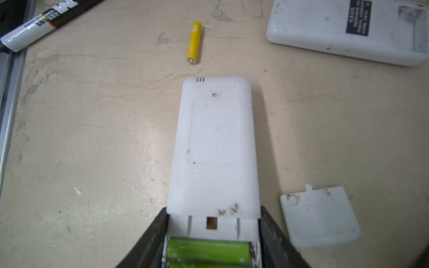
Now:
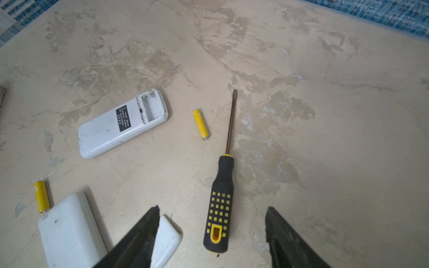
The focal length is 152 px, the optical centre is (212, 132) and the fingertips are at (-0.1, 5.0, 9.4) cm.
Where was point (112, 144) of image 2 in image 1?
[318, 43]
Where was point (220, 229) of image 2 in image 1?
out of view
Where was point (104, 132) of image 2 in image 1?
[319, 18]
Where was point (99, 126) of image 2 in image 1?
[315, 6]
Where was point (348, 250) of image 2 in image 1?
out of view
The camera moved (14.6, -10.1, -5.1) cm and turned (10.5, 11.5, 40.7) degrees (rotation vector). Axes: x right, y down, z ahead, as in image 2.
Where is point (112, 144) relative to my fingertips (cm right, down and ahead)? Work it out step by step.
Same point in image 1: (318, 43)
Lens distortion: small
Without the rotation = (318, 43) rotated by (-10.5, -11.5, -40.7) degrees = (213, 51)
Disparity in x = 213 - 112 = 101 px
Pixels from centre = 213 - 212 = 1 px
Depth = (focal length · move right - pixels from centre · move ahead) / disparity = (152 · 14.6 - 1 · (-5.1)) / 101 = (2219.2 - (-5.1)) / 101 = 2224.3 / 101 = 22.0 cm
Right of the camera = (x - centre x) · depth / focal length = (112 - 212) · 22.0 / 152 = -14.5 cm
Down from the camera = (y - centre y) · depth / focal length = (144 - 132) · 22.0 / 152 = 1.7 cm
Offset = (right, down, depth) - fingertips = (-14.5, 1.7, 22.0) - (-0.1, 5.0, 9.4) = (-14.4, -3.3, 12.6) cm
Between the fingers? no
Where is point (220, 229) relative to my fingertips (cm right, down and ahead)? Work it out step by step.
Same point in image 1: out of view, so can't triangulate
Estimated depth ≈ 15.0 cm
Right of the camera ≈ 0.8 cm
Down from the camera ≈ 9.1 cm
Offset = (right, down, depth) - fingertips = (0.8, 9.1, 15.0) - (-0.1, 5.0, 9.4) = (0.9, 4.1, 5.6) cm
Between the fingers? no
